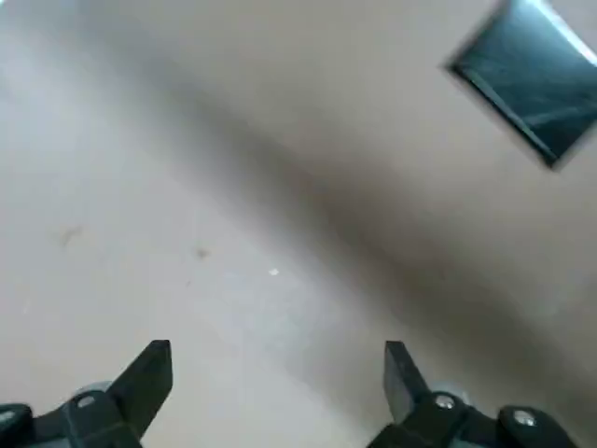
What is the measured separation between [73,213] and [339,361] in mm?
442

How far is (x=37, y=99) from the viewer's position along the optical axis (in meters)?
0.490

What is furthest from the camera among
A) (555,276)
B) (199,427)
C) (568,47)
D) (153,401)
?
(199,427)

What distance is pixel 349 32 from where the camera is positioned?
18.52 inches

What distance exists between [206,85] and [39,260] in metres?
0.350

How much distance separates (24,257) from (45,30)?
0.313m

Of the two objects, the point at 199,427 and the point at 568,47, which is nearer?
the point at 568,47

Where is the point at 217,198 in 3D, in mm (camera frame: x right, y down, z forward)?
(-115, -43, 508)

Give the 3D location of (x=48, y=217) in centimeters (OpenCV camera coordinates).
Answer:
(-35.8, -1.7, 51.2)

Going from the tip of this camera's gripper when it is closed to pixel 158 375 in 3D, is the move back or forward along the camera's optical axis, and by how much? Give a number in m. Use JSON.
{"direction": "back", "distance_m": 0.028}

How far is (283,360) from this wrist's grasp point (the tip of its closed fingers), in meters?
0.413

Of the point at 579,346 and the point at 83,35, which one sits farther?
the point at 579,346

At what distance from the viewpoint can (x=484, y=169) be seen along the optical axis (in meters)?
0.497

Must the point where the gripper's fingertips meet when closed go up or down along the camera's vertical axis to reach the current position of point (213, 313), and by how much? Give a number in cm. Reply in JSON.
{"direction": "down", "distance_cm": 7.3}

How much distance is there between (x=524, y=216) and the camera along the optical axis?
50.6 centimetres

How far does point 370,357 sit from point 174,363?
0.295m

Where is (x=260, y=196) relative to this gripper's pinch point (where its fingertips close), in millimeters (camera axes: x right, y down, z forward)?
(-47, -96, 351)

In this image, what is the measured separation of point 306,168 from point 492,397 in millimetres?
448

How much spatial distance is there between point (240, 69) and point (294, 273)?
288 mm

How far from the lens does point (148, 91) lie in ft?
1.596

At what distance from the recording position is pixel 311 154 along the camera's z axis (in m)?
0.497

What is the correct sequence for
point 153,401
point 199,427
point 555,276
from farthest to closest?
point 199,427
point 555,276
point 153,401

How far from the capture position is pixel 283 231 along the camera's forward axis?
0.513 metres

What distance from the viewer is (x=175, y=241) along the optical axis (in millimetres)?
518

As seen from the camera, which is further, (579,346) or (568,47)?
(579,346)

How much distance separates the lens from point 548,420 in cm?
8.8

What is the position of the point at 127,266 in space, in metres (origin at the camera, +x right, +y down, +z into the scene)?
(-0.250, 0.054, 0.522)
